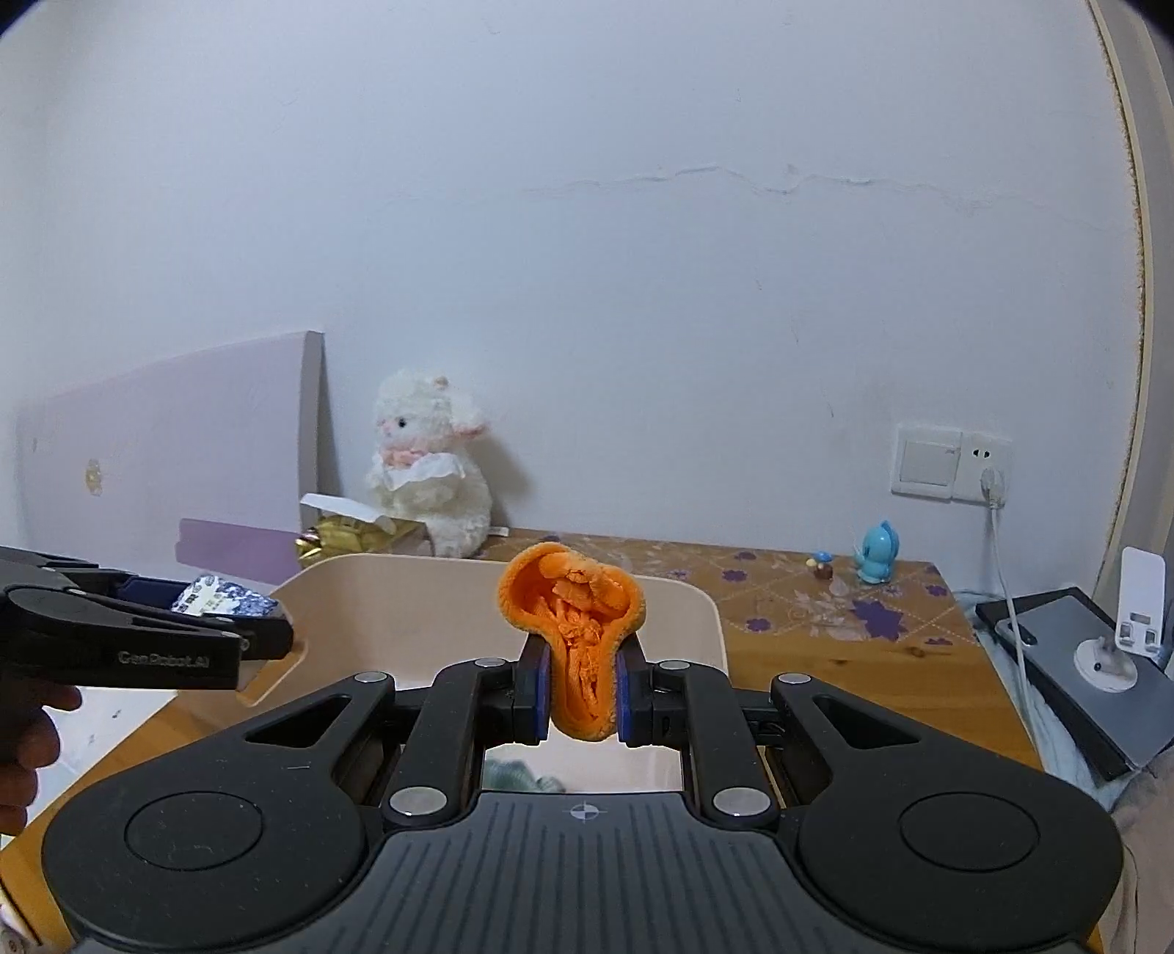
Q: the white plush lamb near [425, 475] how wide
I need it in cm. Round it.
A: 13 cm.
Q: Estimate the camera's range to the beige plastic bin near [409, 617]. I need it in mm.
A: 409 mm.
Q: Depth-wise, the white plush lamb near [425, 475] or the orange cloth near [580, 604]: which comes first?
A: The orange cloth.
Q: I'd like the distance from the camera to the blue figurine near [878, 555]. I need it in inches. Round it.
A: 22 in.
